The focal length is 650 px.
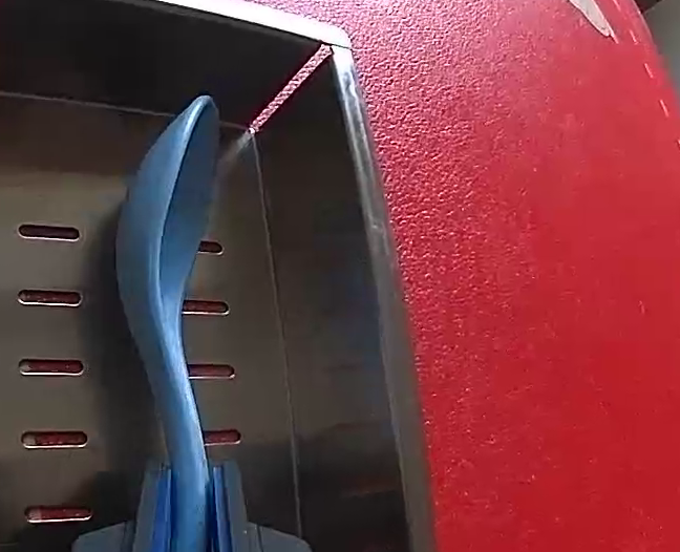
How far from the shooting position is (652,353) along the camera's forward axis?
28.8 cm

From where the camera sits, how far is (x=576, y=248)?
270mm

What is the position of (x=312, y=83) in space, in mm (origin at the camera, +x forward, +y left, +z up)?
(158, 6, 48)

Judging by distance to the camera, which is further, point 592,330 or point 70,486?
point 592,330

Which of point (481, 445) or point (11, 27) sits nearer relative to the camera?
point (11, 27)

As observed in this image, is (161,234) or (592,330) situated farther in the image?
(592,330)

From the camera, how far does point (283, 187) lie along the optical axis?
0.546 feet

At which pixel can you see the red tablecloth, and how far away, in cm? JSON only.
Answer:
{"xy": [512, 203], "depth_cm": 25.0}

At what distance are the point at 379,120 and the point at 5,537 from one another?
0.172 m

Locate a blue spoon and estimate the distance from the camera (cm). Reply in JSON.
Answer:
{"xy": [171, 287], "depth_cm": 12.4}

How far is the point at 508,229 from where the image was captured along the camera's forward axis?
0.242 m

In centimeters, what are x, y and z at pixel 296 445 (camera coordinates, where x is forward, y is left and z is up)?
(15.4, 1.0, -4.1)

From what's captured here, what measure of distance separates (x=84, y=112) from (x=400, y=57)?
0.134 m

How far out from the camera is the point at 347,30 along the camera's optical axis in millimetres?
228

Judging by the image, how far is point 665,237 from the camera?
341 millimetres

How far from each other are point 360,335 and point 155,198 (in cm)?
5.2

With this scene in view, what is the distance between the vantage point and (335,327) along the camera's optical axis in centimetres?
14.6

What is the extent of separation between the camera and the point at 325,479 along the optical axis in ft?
0.474

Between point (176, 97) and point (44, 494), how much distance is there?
0.334ft
